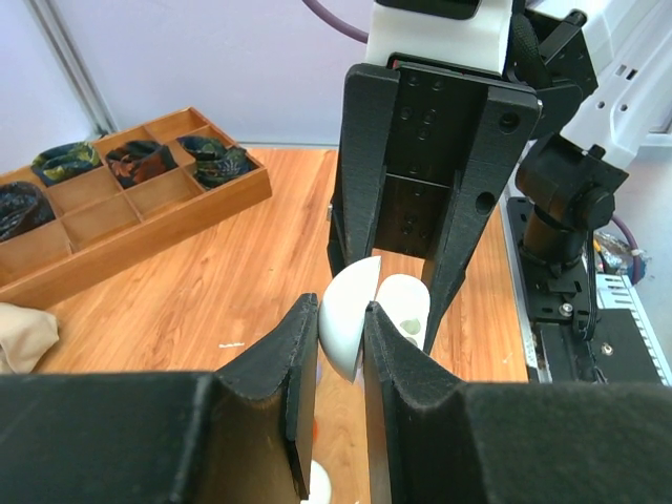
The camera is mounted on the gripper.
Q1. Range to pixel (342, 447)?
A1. about 348 mm

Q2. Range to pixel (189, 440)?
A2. about 32 mm

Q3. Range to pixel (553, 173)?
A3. about 385 mm

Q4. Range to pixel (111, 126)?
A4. about 815 mm

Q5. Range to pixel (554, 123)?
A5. about 266 mm

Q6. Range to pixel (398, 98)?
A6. about 172 mm

